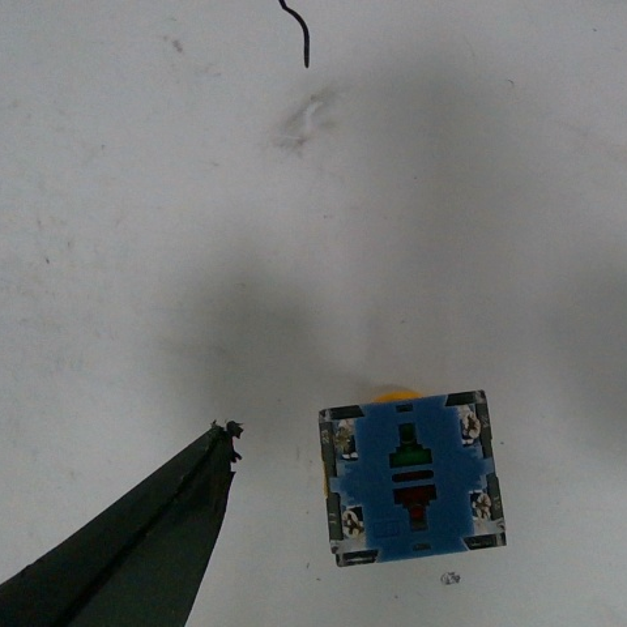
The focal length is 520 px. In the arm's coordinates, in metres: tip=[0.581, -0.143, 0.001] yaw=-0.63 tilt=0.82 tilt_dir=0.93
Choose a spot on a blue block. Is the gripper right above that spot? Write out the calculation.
Blue block: pixel (413, 476)
Going straight down, the gripper lands at: (438, 430)
Offset right in the picture: about -0.005 m
Offset up in the picture: about -0.009 m
Picture right, in the arm's axes = (cos(yaw), sin(yaw)) = (cos(-0.63), sin(-0.63)) = (0.808, -0.589)
Picture up, in the arm's axes = (-sin(yaw), cos(yaw)) = (0.589, 0.808)
Move = offset right * picture right + offset up * picture up = -0.005 * (0.808, -0.589) + (-0.009) * (0.589, 0.808) = (-0.009, -0.004) m
Goal = tip + move = (0.581, -0.143) + (-0.009, -0.004) = (0.572, -0.147) m
Length of the move = sqrt((-0.009)^2 + (-0.004)^2) = 0.010 m
Lined up (within 0.02 m)? 0.010 < 0.02, so yes
